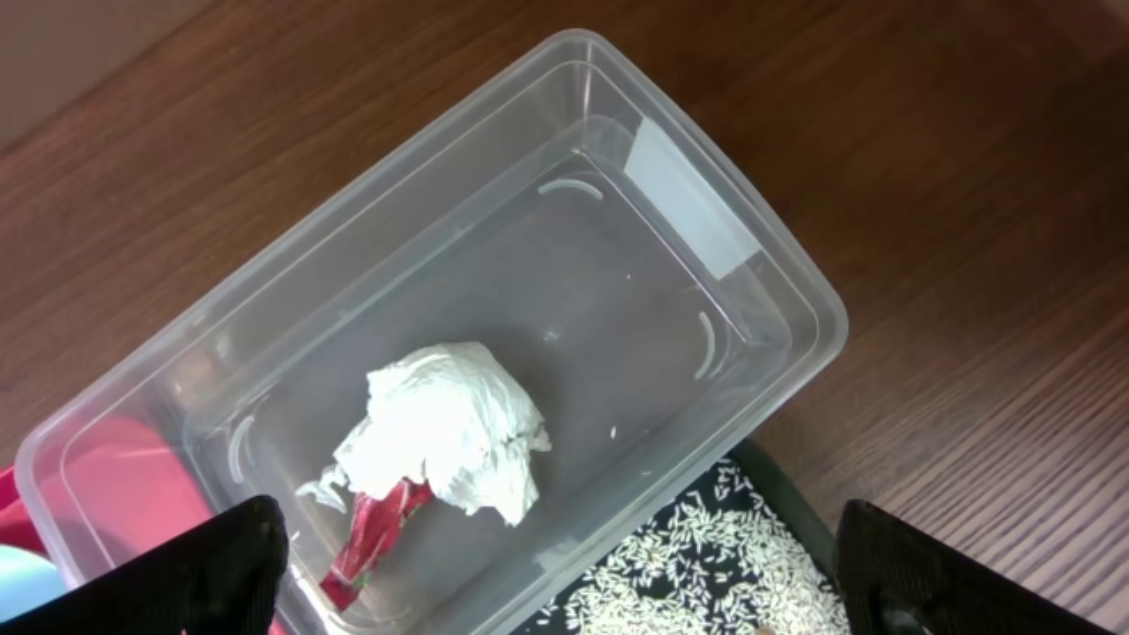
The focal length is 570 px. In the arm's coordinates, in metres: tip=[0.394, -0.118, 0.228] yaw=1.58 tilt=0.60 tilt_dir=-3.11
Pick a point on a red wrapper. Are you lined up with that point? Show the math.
Red wrapper: at (381, 517)
Going straight down, the gripper lands at: (566, 447)
Gap right in the picture ≈ -0.097 m
Gap up in the picture ≈ -0.036 m
Picture right, in the arm's axes = (cos(yaw), sin(yaw)) = (cos(1.58), sin(1.58)) = (-0.009, 1.000)
Picture up, in the arm's axes = (-sin(yaw), cos(yaw)) = (-1.000, -0.009)
Move = gap right * picture right + gap up * picture up = -0.097 * (-0.009, 1.000) + (-0.036) * (-1.000, -0.009) = (0.037, -0.097) m
New position = tip + move = (0.394, -0.118) + (0.037, -0.097) = (0.431, -0.215) m
Length of the move = sqrt(0.037^2 + (-0.097)^2) = 0.104 m
Lined up (within 0.02 m)? 0.104 >= 0.02, so no
